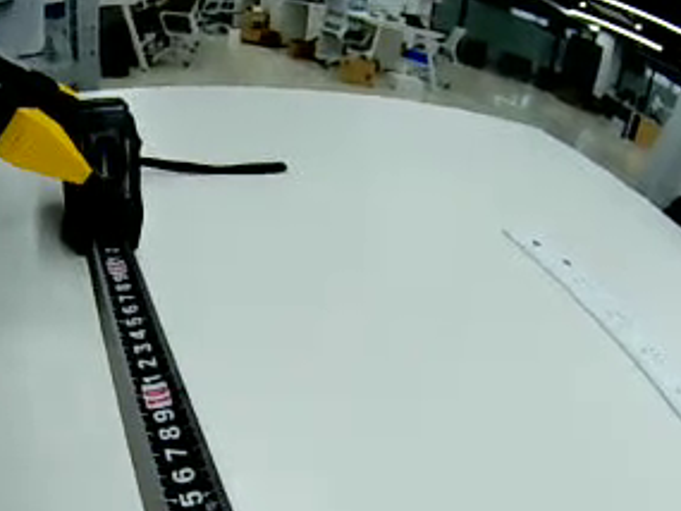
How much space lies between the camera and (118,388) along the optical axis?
19.3 cm

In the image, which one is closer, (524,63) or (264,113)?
(264,113)

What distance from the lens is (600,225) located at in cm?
57.1

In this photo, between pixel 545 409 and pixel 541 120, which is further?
pixel 541 120

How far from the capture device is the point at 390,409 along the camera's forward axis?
226 mm

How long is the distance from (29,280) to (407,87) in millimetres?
4521

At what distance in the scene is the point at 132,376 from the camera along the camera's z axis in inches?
7.49

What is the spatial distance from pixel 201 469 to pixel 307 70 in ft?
15.334

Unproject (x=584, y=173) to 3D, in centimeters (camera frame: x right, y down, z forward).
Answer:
(42.7, -15.7, 80.0)

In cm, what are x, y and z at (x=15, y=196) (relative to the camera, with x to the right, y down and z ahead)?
(-23.7, -5.5, 32.3)

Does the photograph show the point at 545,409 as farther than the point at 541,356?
No

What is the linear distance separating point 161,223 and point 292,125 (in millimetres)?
286

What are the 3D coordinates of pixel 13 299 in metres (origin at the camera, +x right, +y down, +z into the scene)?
(-0.171, 0.018, 0.226)

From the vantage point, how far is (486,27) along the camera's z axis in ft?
17.895

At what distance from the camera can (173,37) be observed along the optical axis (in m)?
4.323

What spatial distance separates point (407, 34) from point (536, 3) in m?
1.998

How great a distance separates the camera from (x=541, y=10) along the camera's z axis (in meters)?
5.186

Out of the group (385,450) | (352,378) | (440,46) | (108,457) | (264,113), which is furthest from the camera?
(440,46)

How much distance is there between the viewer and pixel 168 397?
0.187 metres

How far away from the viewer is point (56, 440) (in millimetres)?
164

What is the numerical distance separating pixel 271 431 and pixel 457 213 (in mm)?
307

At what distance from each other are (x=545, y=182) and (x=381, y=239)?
0.387 metres

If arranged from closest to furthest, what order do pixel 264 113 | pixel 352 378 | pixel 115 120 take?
1. pixel 352 378
2. pixel 115 120
3. pixel 264 113
